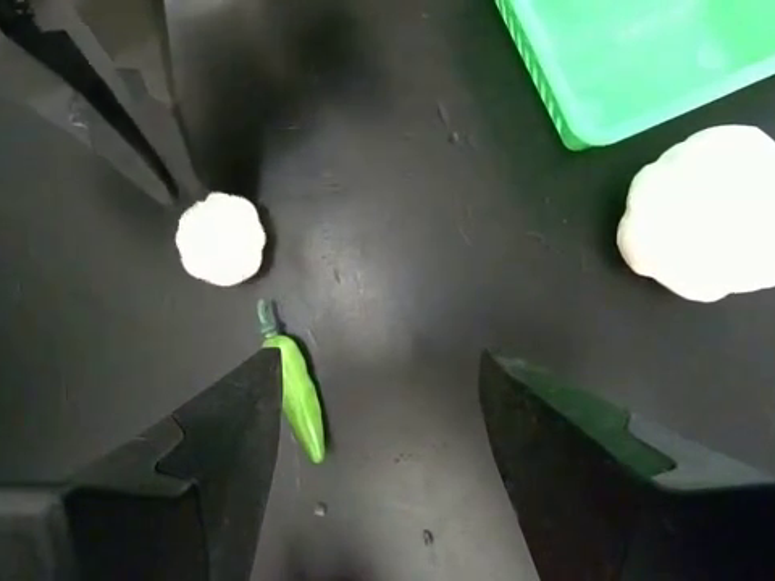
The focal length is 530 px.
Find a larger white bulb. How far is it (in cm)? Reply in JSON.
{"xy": [711, 210], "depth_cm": 16.5}
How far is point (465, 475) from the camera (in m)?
0.21
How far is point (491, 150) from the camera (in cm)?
21.3
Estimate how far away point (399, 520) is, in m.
0.21
